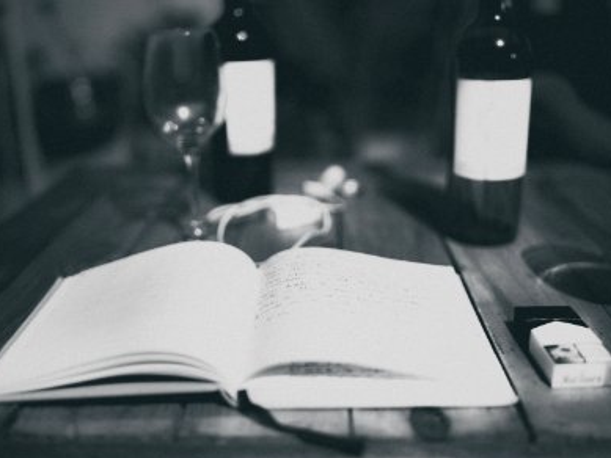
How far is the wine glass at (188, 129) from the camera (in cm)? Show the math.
Edge pixels: (187, 29), (187, 238)
True size ≈ 24.5 cm
Size in the image = 238 − 29 = 209 px
Focal length ≈ 670 px
Depth = focal length × true size ÷ size in the image = 670 × 24.5 ÷ 209 = 78.5 cm
